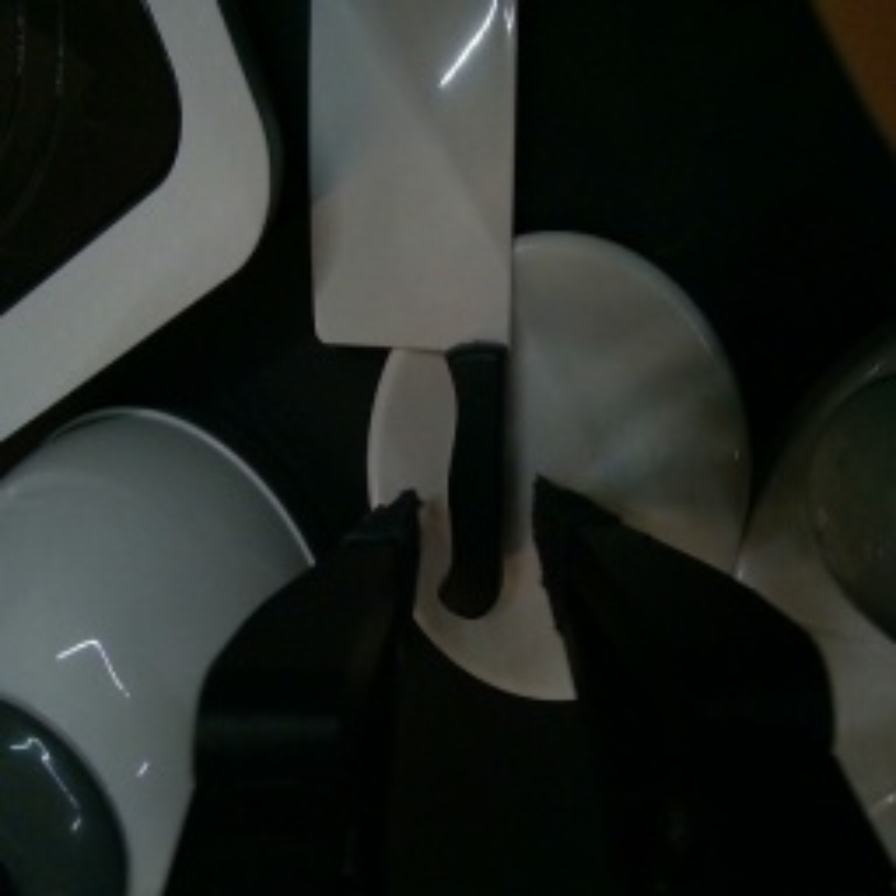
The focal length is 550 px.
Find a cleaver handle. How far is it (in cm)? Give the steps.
Location: (481, 439)
Edges: (449, 480), (501, 481)
Apparent span = √((501 - 449)² + (481 - 480)²) = 52 px
Real span ≈ 1.4 cm
Distance = focal length · real span / apparent span = 550 · 1.4 / 52 = 14.8 cm
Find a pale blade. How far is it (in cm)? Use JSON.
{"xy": [407, 176], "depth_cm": 14.4}
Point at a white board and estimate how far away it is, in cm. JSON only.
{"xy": [225, 183], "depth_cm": 12.2}
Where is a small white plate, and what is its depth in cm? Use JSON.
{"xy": [649, 386], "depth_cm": 14.3}
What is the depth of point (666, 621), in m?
0.081
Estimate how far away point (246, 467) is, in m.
0.158
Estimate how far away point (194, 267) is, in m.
0.128
